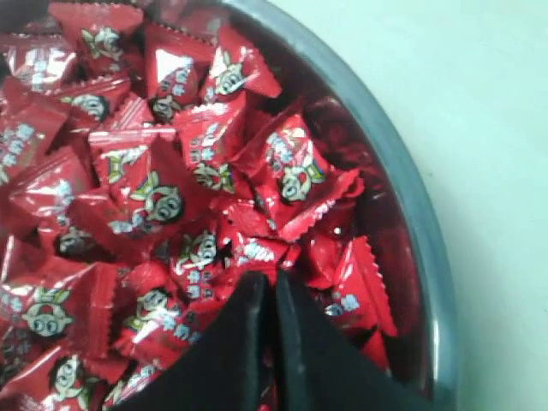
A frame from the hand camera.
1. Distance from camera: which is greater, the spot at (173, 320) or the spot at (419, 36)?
The spot at (419, 36)
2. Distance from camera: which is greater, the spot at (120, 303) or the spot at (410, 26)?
The spot at (410, 26)
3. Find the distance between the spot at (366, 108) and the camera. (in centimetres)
12.1 cm
